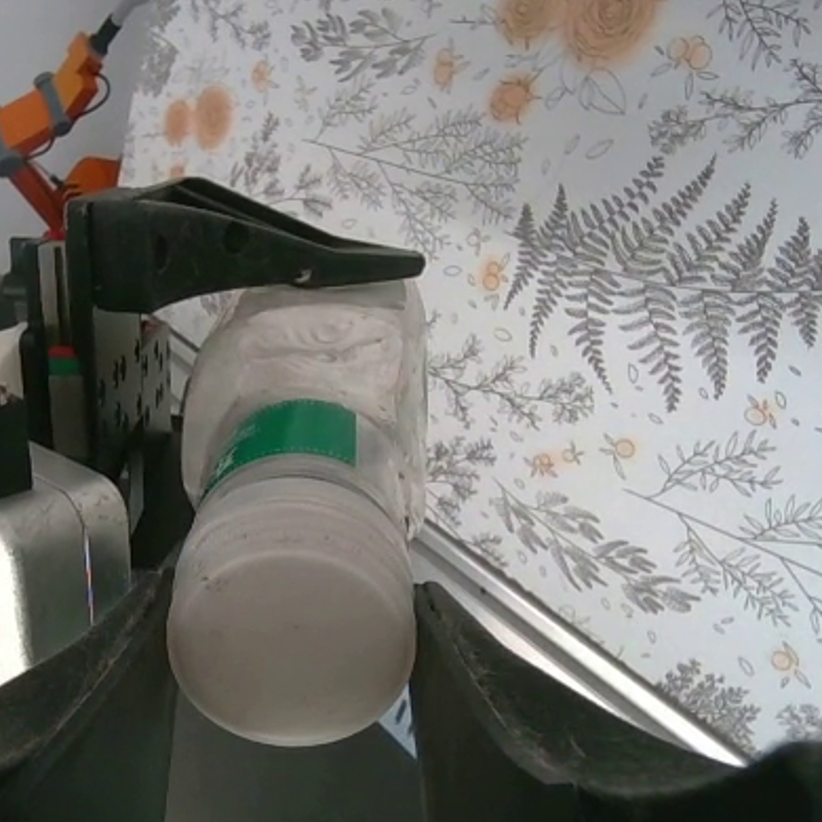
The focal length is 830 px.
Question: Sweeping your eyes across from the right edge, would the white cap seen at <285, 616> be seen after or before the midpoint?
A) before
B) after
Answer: B) after

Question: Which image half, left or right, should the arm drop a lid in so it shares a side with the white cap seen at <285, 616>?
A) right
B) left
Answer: B) left

